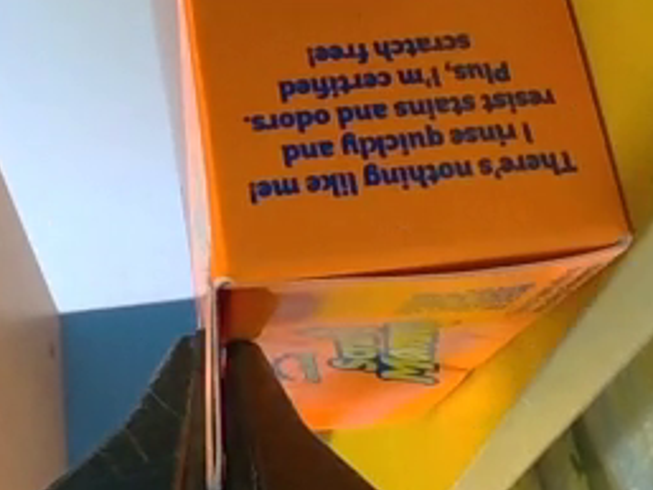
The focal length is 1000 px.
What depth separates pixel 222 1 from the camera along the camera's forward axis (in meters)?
0.11

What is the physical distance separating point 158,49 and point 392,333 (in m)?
0.29

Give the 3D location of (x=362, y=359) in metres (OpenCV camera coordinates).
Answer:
(0.005, 0.015, 0.137)

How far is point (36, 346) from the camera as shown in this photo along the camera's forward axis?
46.3 cm

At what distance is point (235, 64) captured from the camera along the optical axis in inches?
4.05

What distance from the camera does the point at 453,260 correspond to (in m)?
0.10

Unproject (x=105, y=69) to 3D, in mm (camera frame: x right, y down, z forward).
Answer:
(-89, -71, 396)

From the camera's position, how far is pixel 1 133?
1.338ft

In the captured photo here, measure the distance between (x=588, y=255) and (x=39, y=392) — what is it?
392mm

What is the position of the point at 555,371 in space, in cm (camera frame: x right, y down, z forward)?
(3.0, 1.7, 13.8)

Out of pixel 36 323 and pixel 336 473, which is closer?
pixel 336 473

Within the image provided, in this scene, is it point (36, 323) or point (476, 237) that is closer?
point (476, 237)

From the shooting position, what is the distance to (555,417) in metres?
0.15

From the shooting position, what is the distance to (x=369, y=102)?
10.3 centimetres

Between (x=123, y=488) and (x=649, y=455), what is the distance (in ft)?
0.72

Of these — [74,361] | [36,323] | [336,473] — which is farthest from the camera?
[74,361]

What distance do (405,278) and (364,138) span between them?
0.01 metres

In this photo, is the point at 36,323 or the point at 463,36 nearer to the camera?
the point at 463,36

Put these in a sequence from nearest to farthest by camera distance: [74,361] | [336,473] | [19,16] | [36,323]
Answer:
[336,473]
[19,16]
[36,323]
[74,361]

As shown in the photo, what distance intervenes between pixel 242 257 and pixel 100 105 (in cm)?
33.2

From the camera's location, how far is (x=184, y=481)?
0.299ft

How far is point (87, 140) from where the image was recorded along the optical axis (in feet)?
1.41

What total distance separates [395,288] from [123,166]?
0.37 m
